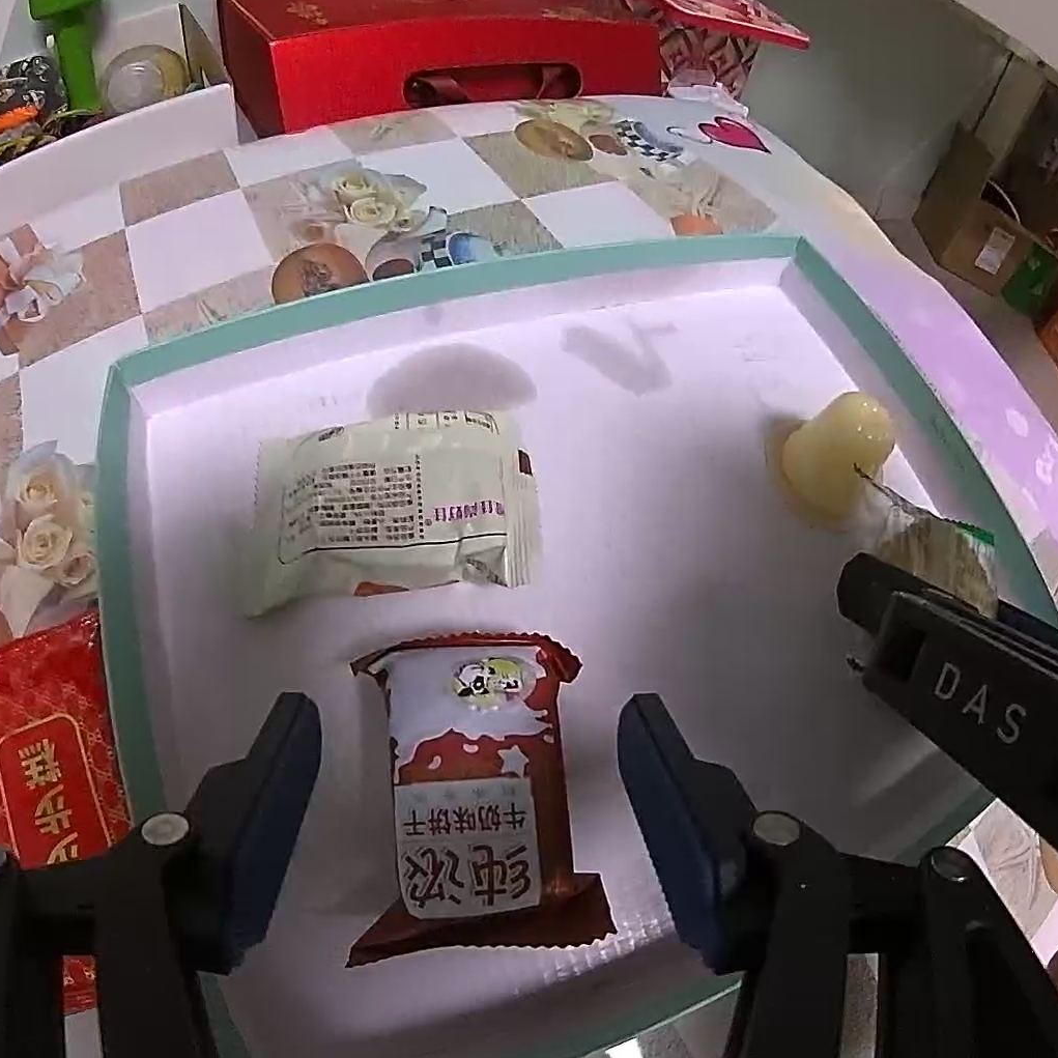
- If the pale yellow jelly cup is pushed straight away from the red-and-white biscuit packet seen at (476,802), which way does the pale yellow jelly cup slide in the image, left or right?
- right
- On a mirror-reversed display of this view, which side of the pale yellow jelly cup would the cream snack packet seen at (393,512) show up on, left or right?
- right
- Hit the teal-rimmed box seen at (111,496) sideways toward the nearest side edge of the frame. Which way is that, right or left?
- left
